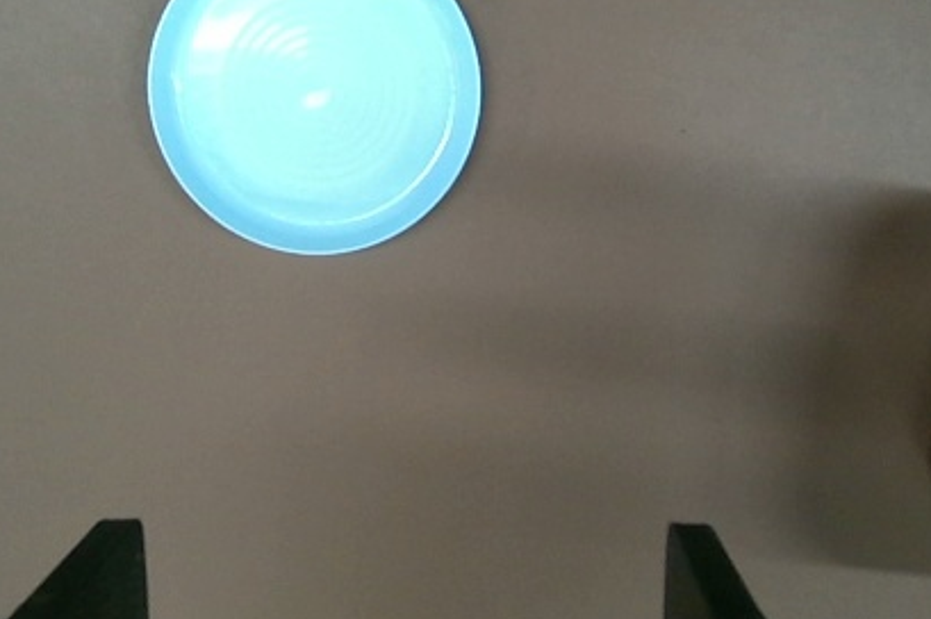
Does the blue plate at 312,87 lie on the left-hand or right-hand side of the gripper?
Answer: left
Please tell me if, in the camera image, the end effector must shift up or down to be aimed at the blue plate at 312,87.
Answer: up
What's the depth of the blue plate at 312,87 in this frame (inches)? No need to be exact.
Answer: around 20 inches
